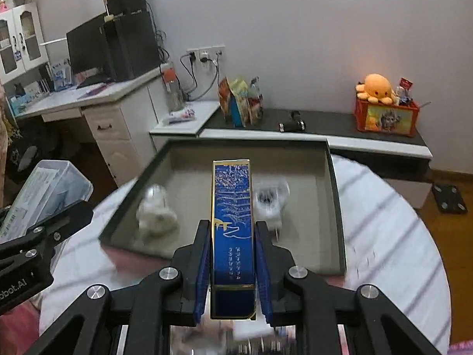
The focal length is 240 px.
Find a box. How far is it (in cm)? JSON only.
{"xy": [232, 301], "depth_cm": 8.8}
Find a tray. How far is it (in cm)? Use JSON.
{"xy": [312, 232], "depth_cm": 28.7}
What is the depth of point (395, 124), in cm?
96.2
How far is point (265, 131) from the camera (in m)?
1.145
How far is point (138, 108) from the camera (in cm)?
116.6
